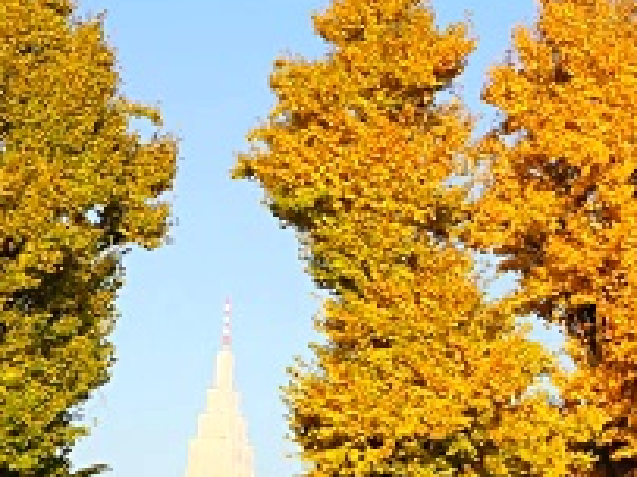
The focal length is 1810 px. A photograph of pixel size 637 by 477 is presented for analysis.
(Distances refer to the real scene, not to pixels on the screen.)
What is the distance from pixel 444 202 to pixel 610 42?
4208mm

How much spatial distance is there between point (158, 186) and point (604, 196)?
8.23 metres

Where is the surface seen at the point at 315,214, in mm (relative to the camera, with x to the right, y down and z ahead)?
(-43, -400, 31346)

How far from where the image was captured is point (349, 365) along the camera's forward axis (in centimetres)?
2977

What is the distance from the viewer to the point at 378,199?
30.6 m

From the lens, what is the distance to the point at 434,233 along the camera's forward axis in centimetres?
3154

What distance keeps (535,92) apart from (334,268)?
199 inches

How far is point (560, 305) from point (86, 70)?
31.0ft

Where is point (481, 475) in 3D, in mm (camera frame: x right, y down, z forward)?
(2726, 3962, 30047)

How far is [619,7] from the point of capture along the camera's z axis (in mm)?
33318

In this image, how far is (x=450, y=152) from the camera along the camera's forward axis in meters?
31.6

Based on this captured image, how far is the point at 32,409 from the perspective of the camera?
3028cm

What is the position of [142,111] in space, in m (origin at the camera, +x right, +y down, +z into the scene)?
(-3.24, -2.35, 34.33)

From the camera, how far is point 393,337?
1173 inches

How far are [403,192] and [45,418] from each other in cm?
705

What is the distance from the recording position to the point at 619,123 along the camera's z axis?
31.0 metres

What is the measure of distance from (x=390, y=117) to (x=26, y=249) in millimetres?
6610

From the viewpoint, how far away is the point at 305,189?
101ft
